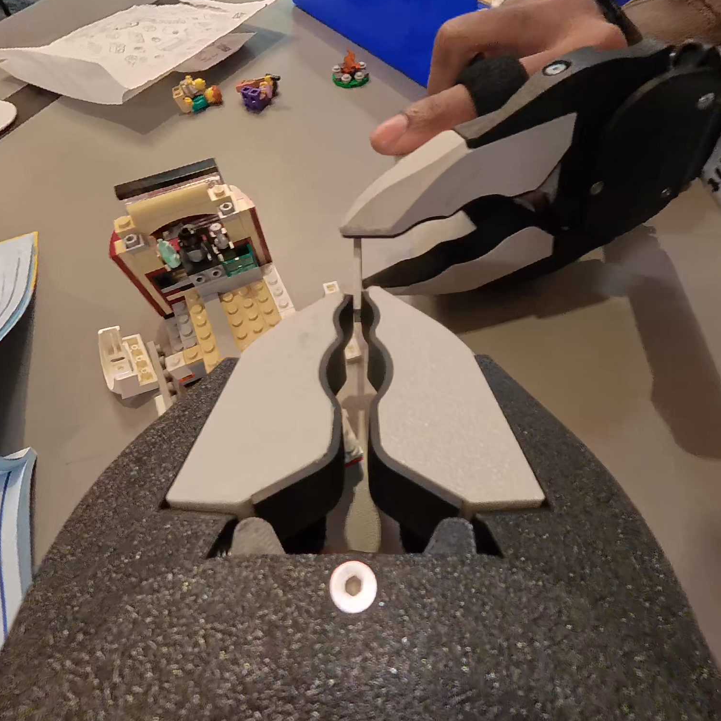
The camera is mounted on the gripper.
From where the picture was taken, the thin grey plate near (x=357, y=272) is about 150 mm away.
The z-distance from the camera to the grey table near (x=569, y=386) is 189 mm.
Between the paper sheet near (x=135, y=47) and the surface at (x=203, y=670), the one closer to the camera is the surface at (x=203, y=670).
The brick building near (x=194, y=242) appears at a camera distance of 168 mm.
The range from the camera to the surface at (x=524, y=571) is 55 mm.
Measured from the camera, the closer of the surface at (x=316, y=118) and the surface at (x=381, y=517) is the surface at (x=381, y=517).
From where the picture was taken, the surface at (x=379, y=613) is about 51 mm away.
